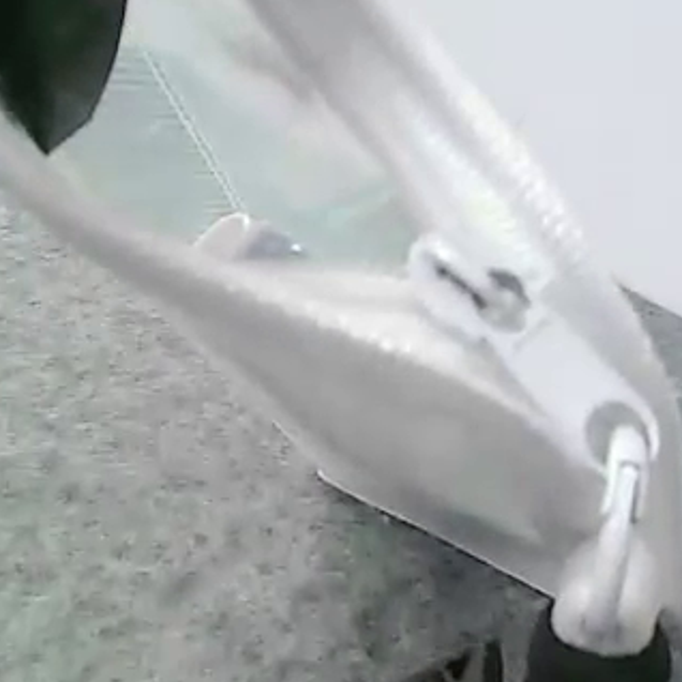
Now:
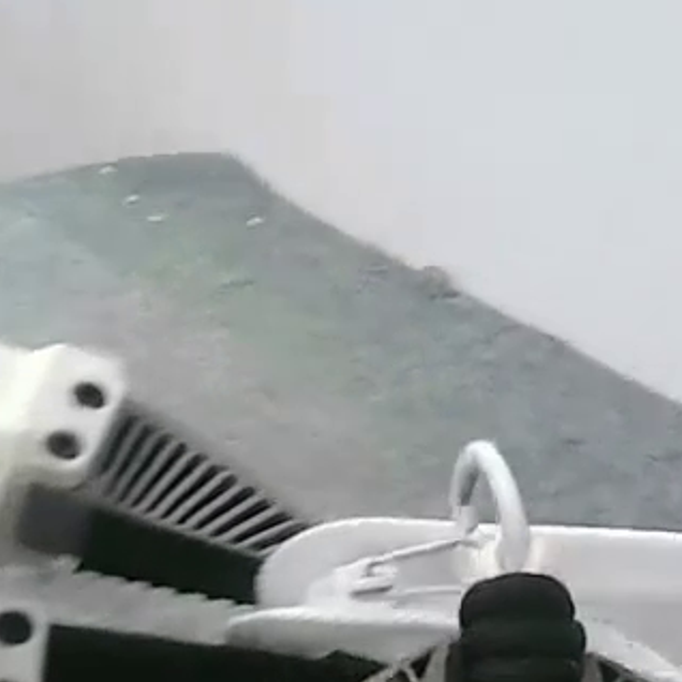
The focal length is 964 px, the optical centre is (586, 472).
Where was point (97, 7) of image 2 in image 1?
out of view
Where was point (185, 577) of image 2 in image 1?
moved
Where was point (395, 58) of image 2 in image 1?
out of view
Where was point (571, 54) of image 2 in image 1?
out of view
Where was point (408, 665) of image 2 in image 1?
on the gripper
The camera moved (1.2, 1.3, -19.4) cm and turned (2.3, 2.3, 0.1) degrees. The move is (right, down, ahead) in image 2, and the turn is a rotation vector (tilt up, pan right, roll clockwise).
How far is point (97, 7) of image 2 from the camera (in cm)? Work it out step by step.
Match in image 1: out of view, so can't triangulate
Depth ≈ 81.4 cm
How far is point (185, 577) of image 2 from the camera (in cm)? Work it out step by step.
Match in image 1: it moved, so can't triangulate
Depth ≈ 18.6 cm
